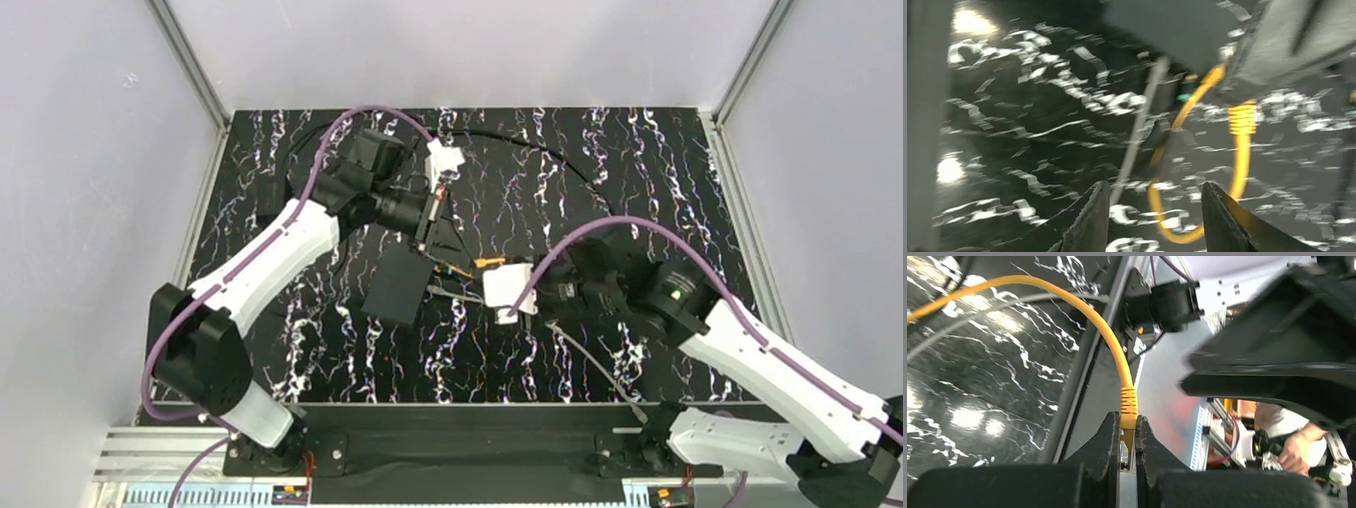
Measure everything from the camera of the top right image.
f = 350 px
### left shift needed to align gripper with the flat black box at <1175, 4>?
nope

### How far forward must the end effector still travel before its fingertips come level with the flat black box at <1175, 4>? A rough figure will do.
around 31 centimetres

